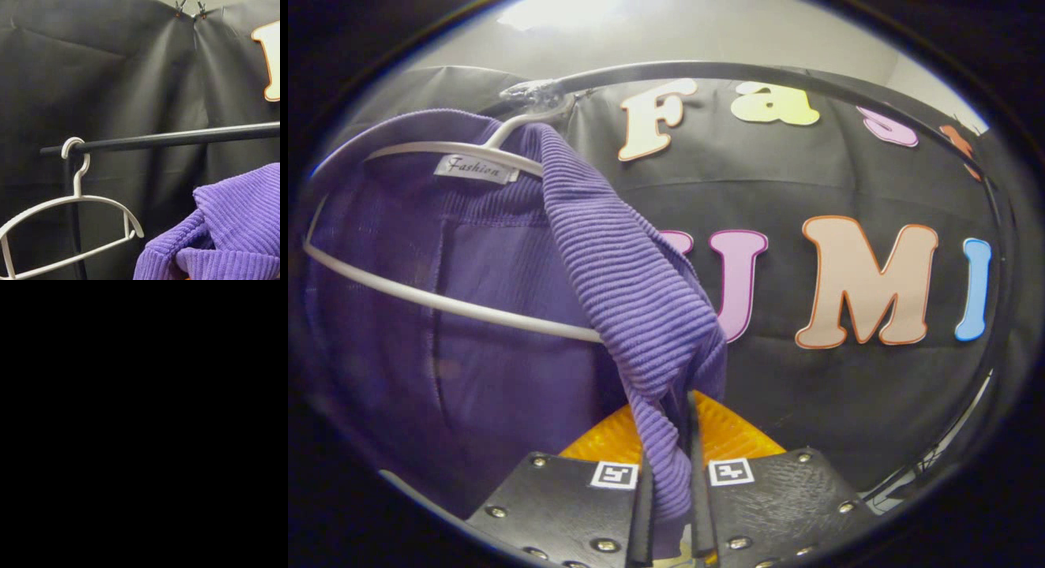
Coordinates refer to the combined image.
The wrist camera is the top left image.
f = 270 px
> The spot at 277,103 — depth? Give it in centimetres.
74.6 cm
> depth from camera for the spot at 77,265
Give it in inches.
13.8 in
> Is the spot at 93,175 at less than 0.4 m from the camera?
no
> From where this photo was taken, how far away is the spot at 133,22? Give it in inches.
34.0 in
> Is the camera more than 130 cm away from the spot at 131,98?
no
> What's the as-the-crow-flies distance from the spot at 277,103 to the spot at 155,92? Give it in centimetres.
38.6 cm
